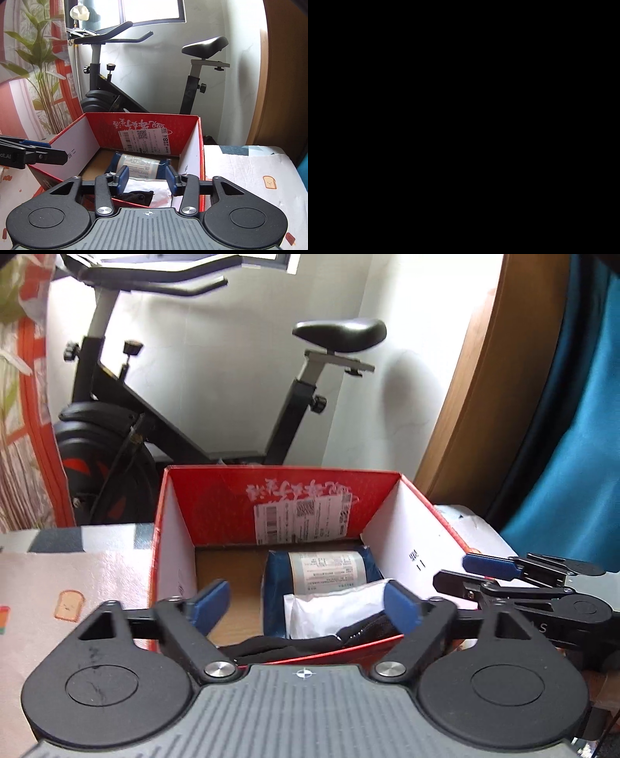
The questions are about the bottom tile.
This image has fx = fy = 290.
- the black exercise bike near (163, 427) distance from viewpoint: 67.6 cm
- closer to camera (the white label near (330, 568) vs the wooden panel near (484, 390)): The white label
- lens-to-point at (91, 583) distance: 28.7 cm
